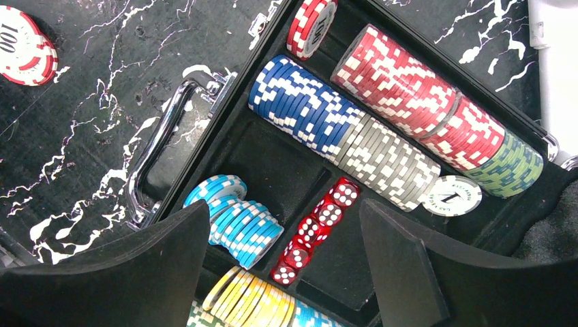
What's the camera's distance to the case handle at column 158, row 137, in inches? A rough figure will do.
8
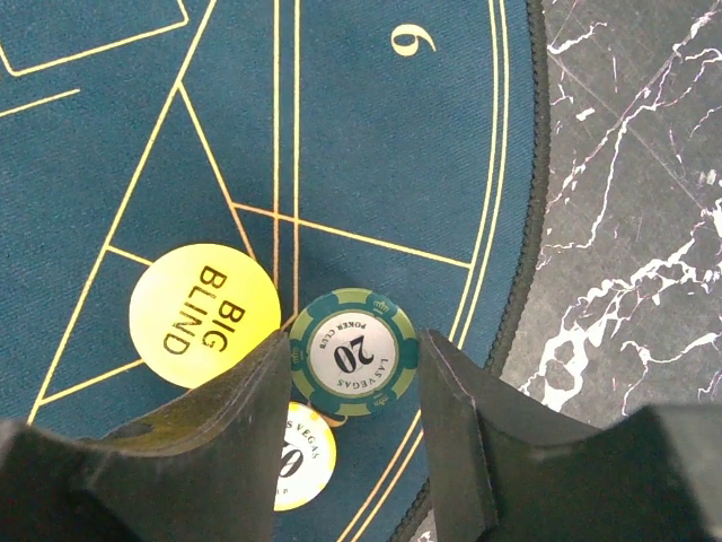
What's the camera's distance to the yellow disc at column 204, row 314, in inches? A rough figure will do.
7
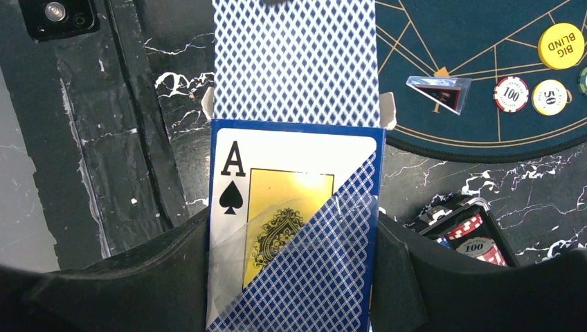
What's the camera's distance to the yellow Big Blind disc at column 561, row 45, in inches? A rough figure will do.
13
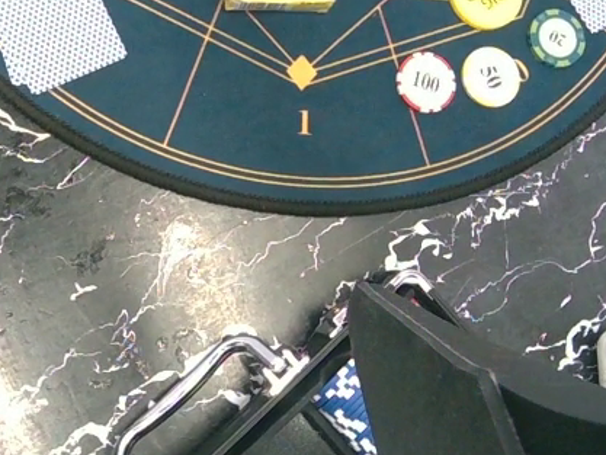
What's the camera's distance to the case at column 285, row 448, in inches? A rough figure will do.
15
